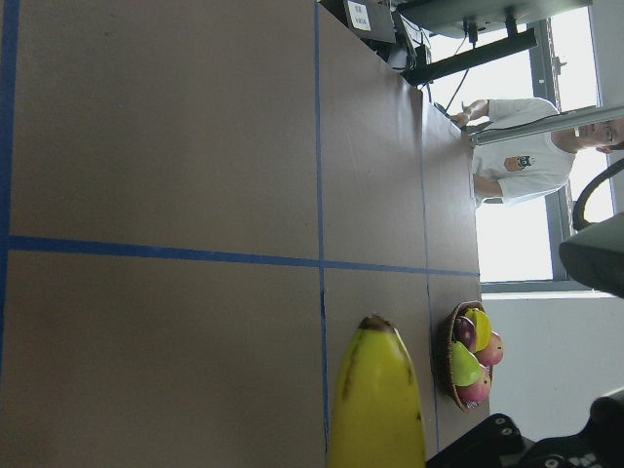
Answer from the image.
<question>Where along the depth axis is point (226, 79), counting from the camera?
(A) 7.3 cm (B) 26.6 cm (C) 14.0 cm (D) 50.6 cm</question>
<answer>(D) 50.6 cm</answer>
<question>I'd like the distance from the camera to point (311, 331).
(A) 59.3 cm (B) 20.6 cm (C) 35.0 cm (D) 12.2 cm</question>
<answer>(A) 59.3 cm</answer>
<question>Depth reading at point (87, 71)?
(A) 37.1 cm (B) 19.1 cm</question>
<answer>(A) 37.1 cm</answer>
